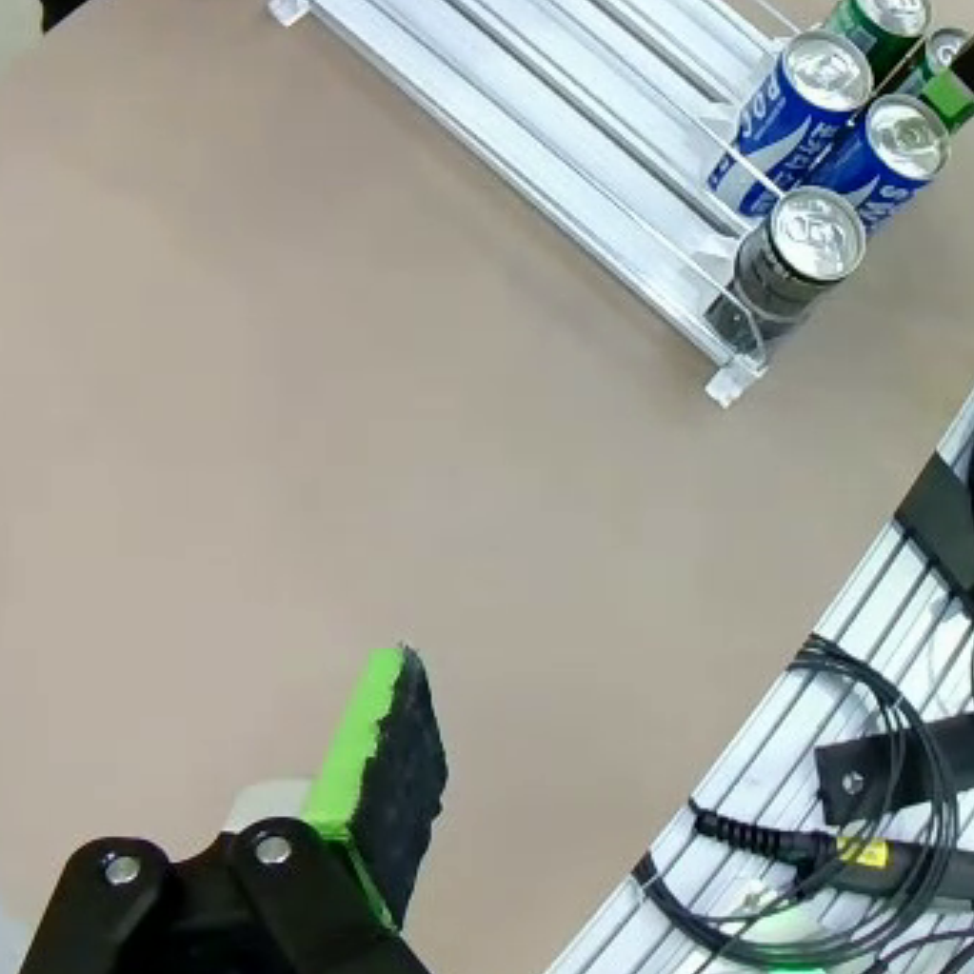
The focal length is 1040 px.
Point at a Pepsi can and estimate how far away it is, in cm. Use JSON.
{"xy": [818, 84], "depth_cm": 52.8}
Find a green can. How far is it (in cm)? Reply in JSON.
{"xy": [881, 12], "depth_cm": 55.7}
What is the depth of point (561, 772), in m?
0.518
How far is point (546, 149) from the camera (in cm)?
62.3
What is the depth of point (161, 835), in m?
0.451
